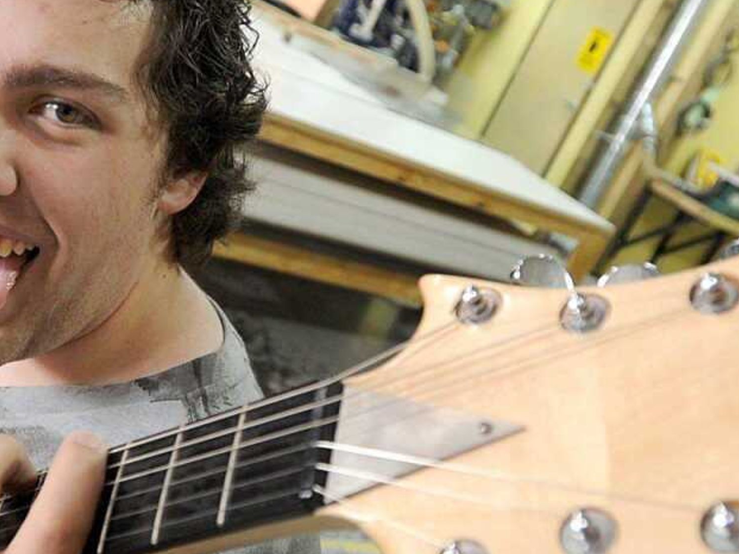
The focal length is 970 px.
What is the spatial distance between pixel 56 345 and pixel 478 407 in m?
0.55

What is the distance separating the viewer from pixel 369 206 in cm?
359

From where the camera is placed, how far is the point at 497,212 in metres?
3.92

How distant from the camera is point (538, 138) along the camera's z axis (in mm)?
7016

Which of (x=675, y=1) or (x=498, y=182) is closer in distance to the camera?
(x=498, y=182)

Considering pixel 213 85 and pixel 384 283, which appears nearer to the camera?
pixel 213 85

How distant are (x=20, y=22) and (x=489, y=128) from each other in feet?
22.3

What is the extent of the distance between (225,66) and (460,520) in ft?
2.34

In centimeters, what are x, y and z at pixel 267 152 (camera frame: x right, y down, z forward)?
(-35, -41, 331)

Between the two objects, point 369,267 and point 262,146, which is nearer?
point 262,146

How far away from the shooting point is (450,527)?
62cm

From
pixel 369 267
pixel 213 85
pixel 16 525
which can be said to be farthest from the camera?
pixel 369 267

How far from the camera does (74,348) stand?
1059 mm

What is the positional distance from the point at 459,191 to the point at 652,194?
287 centimetres

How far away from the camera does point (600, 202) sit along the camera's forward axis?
610cm

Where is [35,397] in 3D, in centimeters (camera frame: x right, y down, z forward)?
(-36, 13, 100)

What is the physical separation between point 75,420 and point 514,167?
3900mm

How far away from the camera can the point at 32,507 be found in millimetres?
671

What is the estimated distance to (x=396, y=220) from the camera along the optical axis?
12.1ft

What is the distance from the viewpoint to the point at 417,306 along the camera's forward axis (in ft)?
15.4

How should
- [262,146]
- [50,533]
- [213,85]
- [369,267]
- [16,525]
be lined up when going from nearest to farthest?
[50,533] → [16,525] → [213,85] → [262,146] → [369,267]

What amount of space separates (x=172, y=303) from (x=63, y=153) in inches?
8.8

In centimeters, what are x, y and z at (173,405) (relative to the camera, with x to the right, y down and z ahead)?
(-20, 13, 97)
